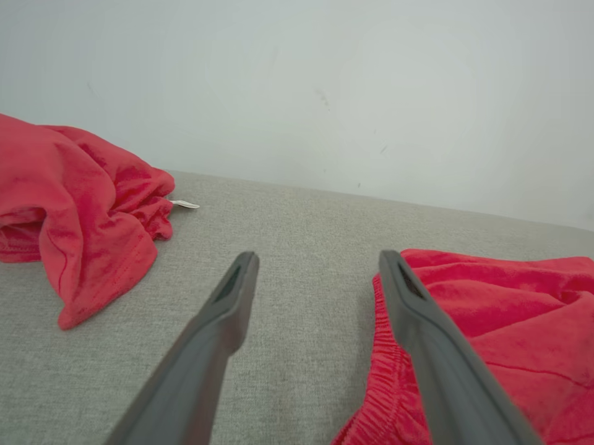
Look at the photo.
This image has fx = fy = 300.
Distance from pixel 378,401 to pixel 150,21, in inches? Just the number. Answer: 23.7
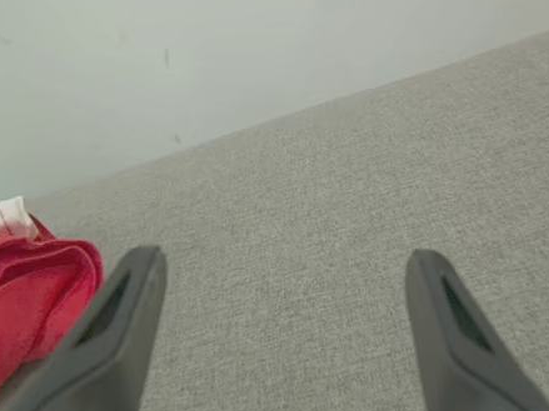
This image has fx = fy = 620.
Distance from pixel 36,235 to pixel 16,96, in inches? Just the number. Answer: 17.7
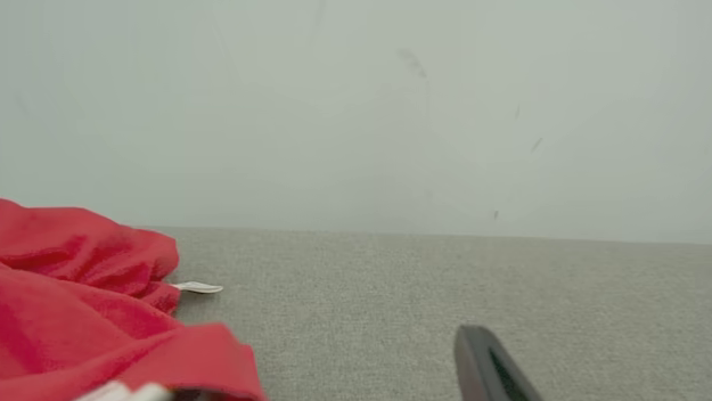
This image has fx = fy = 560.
Distance from pixel 505,71 to pixel 41,227, in inches? Just the number. Answer: 20.1
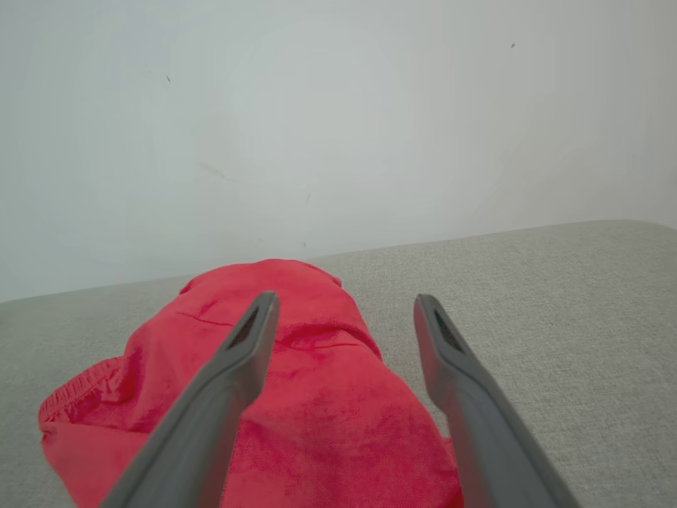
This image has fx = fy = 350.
Distance from pixel 375,245 to pixel 535,56, in inches? Just the number. Answer: 16.2
